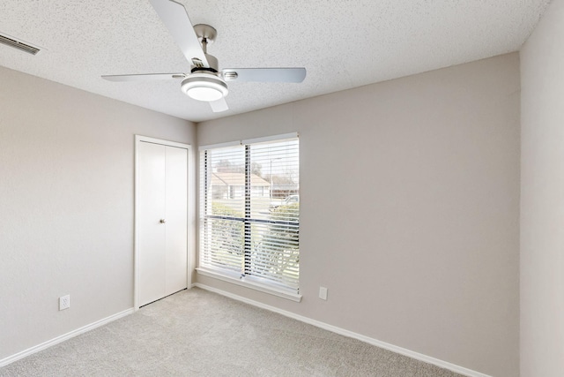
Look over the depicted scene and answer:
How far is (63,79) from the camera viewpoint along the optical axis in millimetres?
2307

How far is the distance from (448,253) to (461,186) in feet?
1.79

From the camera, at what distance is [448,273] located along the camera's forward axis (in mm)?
2037

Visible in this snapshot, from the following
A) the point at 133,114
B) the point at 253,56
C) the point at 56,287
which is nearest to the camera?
the point at 253,56

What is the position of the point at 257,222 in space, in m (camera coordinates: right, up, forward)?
(-0.31, -0.42, 3.21)

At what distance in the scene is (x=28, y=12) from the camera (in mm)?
1453

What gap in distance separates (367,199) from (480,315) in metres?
1.20

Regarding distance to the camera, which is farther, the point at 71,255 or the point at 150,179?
the point at 150,179

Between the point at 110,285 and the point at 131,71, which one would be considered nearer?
the point at 131,71

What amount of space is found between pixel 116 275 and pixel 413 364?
3.06 meters

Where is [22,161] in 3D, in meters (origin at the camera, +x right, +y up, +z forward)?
(-2.23, 0.23, 2.18)

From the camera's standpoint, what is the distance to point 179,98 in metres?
2.77

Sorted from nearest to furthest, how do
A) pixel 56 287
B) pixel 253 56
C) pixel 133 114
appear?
pixel 253 56 < pixel 56 287 < pixel 133 114

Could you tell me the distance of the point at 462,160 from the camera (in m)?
1.99

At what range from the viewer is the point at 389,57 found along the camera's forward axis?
1932mm

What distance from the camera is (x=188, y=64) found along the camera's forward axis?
2.05 m

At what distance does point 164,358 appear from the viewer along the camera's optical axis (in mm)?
2158

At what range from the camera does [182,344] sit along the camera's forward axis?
7.66 feet

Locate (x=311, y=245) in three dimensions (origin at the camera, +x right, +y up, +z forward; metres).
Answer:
(0.32, -0.62, 2.73)

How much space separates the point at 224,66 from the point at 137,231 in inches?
85.8

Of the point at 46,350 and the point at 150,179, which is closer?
the point at 46,350

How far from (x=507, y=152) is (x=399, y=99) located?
89 centimetres

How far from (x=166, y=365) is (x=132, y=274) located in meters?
1.30
